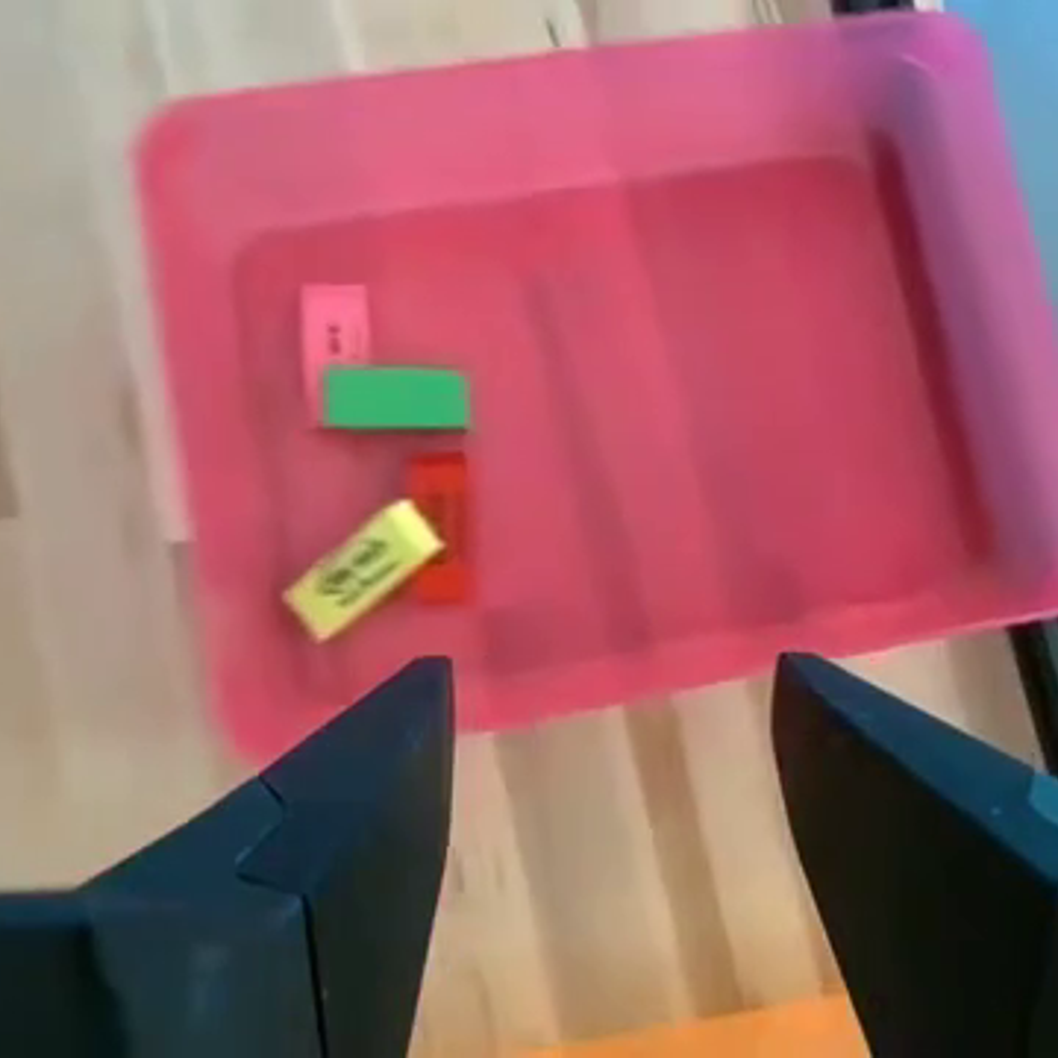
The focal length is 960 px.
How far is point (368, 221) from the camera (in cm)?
33.5
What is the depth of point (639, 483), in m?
0.33
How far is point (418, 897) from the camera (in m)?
0.09
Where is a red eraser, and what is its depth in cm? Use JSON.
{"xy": [436, 471], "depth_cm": 31.9}
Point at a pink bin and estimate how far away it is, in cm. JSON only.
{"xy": [689, 233], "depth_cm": 34.6}
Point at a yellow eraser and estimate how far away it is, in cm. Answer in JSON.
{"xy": [357, 574], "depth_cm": 30.8}
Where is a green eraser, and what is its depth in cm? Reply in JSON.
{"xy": [377, 398], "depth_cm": 31.2}
